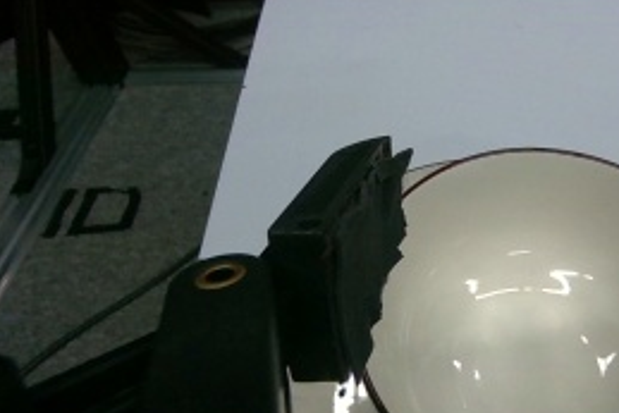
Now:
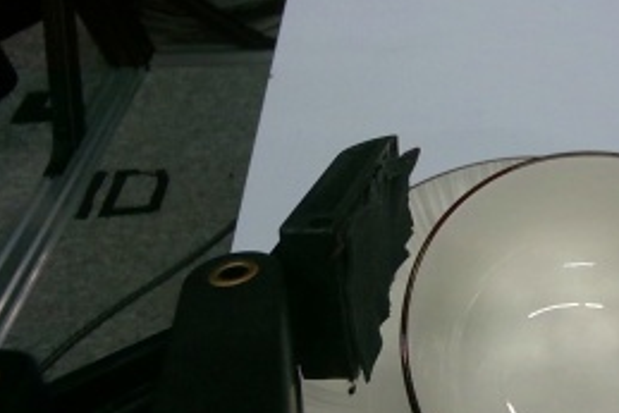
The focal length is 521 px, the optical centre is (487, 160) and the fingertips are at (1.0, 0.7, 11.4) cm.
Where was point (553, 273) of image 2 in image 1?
[518, 267]
